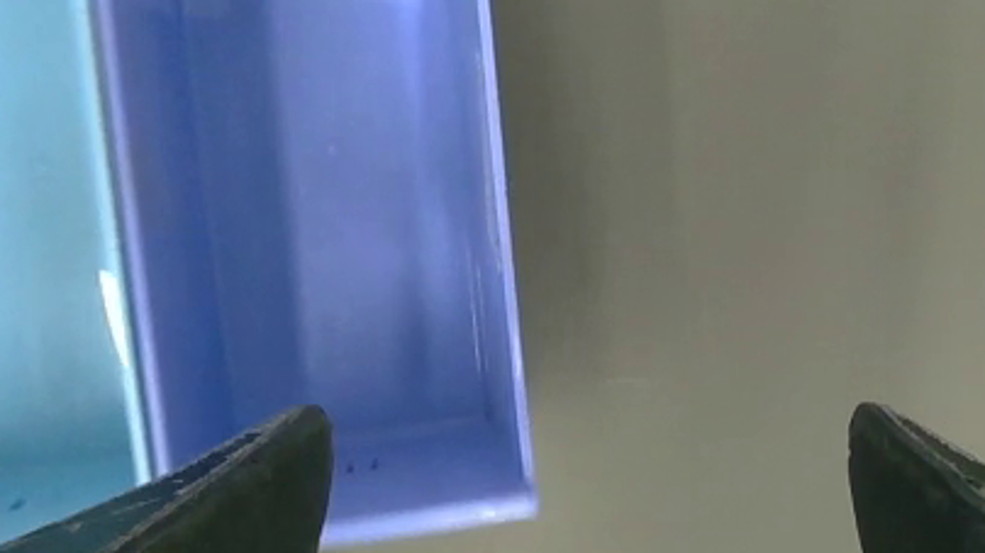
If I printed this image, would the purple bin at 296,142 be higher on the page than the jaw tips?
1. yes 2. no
1

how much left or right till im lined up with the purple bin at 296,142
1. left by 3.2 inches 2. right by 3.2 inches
1

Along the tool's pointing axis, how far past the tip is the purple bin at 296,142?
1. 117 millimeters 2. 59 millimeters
1

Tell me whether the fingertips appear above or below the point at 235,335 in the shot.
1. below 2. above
1

